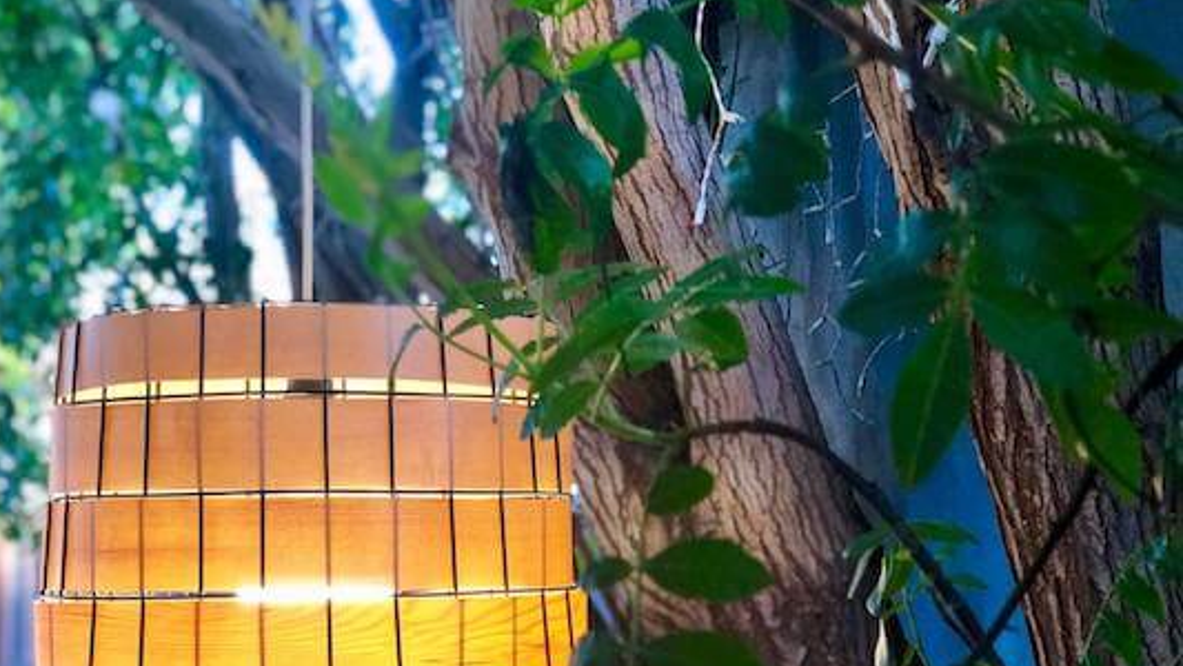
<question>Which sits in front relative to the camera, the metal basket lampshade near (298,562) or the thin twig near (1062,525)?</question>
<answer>The thin twig</answer>
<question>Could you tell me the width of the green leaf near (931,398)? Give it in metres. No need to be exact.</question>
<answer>About 0.03 metres</answer>
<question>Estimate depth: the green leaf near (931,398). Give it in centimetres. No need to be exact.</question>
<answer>About 121 centimetres</answer>
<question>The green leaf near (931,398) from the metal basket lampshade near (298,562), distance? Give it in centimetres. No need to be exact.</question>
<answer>About 84 centimetres</answer>
